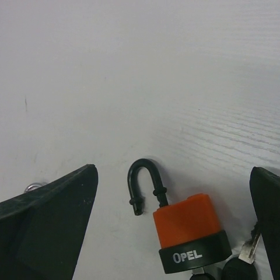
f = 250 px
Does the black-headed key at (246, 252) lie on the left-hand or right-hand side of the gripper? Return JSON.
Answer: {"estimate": "right"}
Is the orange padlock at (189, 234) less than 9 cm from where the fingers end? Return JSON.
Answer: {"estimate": true}
